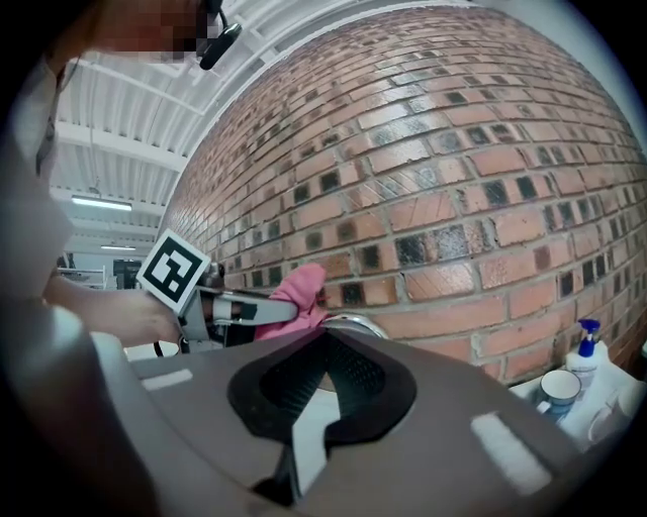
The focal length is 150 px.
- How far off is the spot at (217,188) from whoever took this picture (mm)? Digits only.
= 603
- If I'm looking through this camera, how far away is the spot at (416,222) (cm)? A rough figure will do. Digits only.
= 23
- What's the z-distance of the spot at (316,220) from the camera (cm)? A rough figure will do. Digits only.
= 32
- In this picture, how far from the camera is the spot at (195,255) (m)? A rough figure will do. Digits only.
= 0.13
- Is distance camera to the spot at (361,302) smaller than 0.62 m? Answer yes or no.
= Yes
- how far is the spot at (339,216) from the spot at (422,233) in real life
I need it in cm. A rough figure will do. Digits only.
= 16
